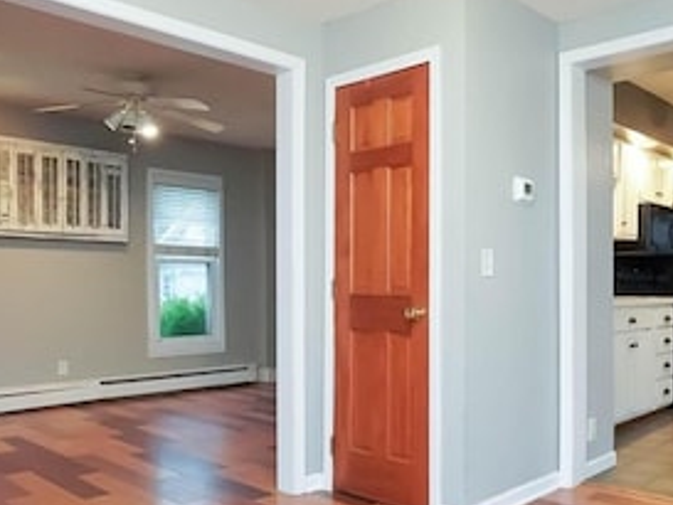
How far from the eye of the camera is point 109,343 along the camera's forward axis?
650 centimetres

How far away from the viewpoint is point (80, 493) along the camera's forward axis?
11.6 ft

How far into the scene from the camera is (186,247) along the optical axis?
7.14m

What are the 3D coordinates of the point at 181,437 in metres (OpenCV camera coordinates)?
(-1.03, 1.28, 4.81)

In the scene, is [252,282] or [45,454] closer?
[45,454]

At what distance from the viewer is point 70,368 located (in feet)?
20.5

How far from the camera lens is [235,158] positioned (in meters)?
7.48

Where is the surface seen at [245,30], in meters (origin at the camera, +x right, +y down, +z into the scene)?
(-0.39, -1.01, 3.33)

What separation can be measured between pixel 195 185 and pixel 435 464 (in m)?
4.86

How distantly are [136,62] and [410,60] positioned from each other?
2278 mm

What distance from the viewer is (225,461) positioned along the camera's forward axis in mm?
4102

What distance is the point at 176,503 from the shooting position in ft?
10.9

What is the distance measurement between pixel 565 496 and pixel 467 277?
4.06ft

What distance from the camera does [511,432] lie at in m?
3.11

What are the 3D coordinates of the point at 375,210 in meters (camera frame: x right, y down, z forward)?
(0.21, -0.19, 3.31)

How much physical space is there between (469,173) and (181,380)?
469 cm

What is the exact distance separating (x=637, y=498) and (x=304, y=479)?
5.36 feet

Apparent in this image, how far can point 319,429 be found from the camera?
3.50 meters

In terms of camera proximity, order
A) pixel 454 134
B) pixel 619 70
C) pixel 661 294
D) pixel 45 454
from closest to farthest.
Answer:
pixel 454 134
pixel 619 70
pixel 45 454
pixel 661 294

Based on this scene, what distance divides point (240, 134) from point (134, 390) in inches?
102

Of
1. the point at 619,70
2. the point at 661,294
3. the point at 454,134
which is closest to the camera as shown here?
the point at 454,134

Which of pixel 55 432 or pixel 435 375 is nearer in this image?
pixel 435 375

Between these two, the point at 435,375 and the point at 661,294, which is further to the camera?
the point at 661,294
